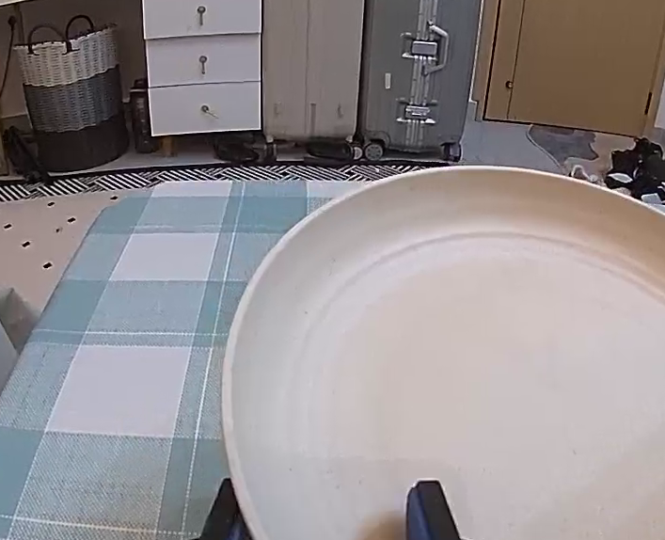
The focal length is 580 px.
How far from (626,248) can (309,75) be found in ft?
6.765

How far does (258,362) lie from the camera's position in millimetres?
150

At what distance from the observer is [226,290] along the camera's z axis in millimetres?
521

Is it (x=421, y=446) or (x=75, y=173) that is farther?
(x=75, y=173)

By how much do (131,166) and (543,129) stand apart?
214.4cm

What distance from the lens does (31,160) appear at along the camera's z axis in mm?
2173

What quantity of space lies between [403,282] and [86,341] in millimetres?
348

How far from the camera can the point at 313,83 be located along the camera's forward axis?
214.4 cm

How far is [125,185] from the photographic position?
2.020 m

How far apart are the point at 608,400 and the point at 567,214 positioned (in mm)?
82

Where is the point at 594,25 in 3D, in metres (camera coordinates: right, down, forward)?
(1.394, -1.367, 2.687)

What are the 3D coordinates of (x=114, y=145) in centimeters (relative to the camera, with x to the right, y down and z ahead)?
(-89.3, -53.5, 222.3)

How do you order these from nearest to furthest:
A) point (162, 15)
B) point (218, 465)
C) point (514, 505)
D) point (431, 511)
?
1. point (431, 511)
2. point (514, 505)
3. point (218, 465)
4. point (162, 15)

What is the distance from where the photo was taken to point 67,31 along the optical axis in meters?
2.042

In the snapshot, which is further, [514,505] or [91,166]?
[91,166]

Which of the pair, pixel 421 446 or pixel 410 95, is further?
pixel 410 95

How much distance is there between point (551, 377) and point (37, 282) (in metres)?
1.588

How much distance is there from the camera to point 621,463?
16.1 centimetres

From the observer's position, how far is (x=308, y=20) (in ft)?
6.593

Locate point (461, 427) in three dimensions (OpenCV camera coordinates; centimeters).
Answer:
(3.9, 4.7, 16.5)

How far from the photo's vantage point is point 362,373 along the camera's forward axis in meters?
0.171

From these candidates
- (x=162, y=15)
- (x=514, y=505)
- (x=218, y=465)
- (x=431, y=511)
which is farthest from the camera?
(x=162, y=15)

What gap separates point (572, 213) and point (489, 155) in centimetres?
243.2
